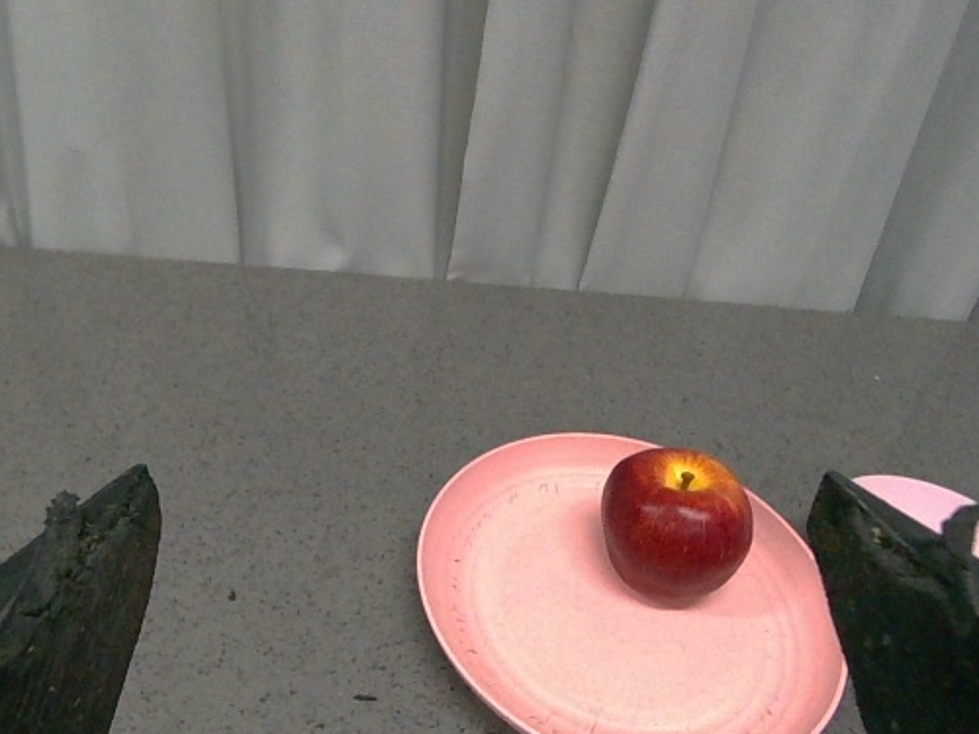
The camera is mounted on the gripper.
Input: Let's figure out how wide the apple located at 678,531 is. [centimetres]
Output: About 7.6 centimetres, judging by the image.
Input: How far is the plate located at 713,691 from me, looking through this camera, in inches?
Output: 15.4 inches from the camera.
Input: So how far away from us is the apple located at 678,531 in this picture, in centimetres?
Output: I'd estimate 39.6 centimetres.
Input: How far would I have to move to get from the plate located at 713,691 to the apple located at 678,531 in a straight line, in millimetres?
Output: About 82 millimetres.
